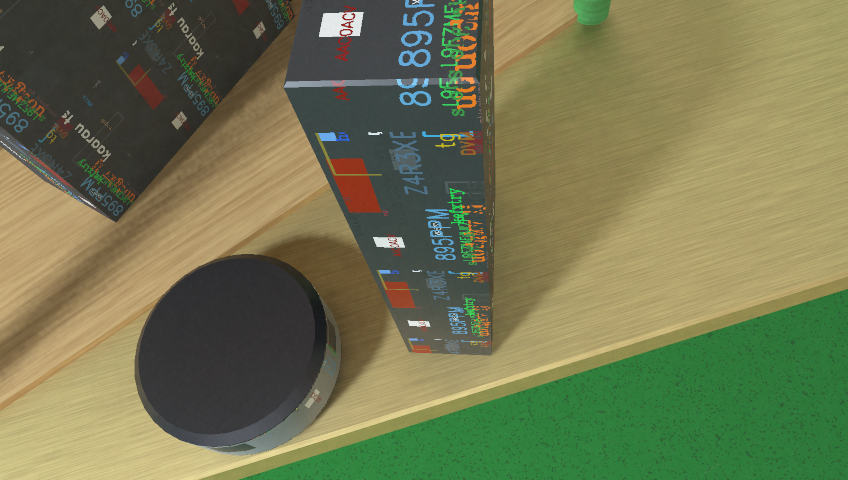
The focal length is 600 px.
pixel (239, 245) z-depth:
314 millimeters
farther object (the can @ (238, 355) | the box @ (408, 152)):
The can
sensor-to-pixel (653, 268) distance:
286 millimeters
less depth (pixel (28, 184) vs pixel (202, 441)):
Pixel (202, 441)
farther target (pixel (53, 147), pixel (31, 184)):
Pixel (31, 184)
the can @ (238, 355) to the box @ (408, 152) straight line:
155 millimeters
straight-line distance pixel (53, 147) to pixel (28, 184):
91 millimeters
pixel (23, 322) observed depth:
306 millimeters
